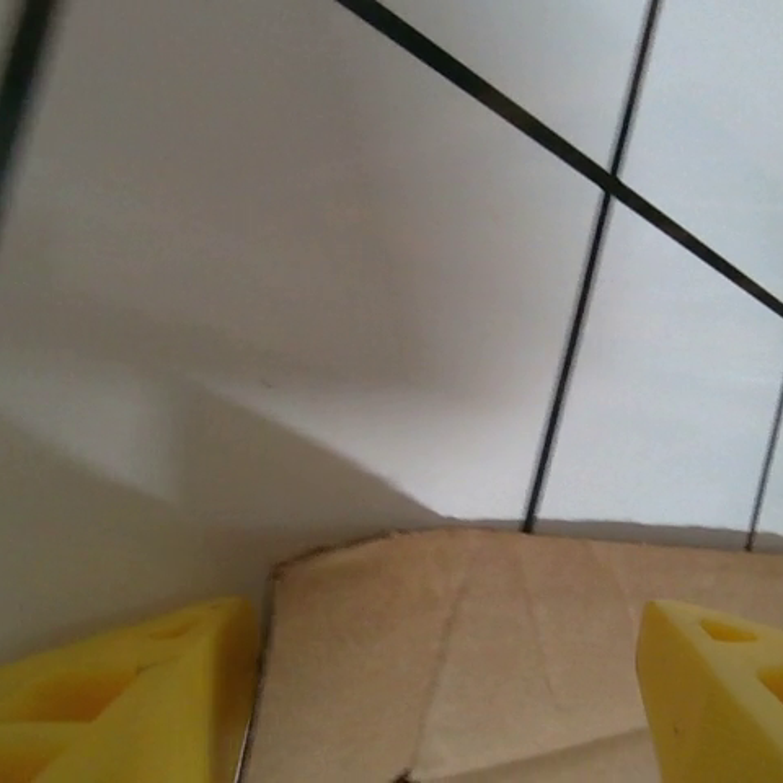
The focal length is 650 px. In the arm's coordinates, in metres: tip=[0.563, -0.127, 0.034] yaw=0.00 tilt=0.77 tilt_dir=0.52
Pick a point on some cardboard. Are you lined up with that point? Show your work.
Cardboard: pixel (467, 656)
Going straight down, the gripper lands at: (376, 591)
Error right in the image ≈ 0.020 m
Error up in the image ≈ -0.018 m
Image right, in the arm's axes = (cos(yaw), sin(yaw)) = (cos(0.00), sin(0.00)) = (1.000, 0.000)
Image up, in the arm's axes = (-sin(yaw), cos(yaw)) = (0.000, 1.000)
Move = error right · image right + error up · image up = 0.020 · (1.000, 0.000) + (-0.018) · (0.000, 1.000) = (0.020, -0.018) m
New position = tip + move = (0.563, -0.127) + (0.020, -0.018) = (0.583, -0.145) m
Distance to move = √(0.020² + (-0.018)²) = 0.027 m
Lined up (within 0.02 m)? 0.027 ≥ 0.02, so no
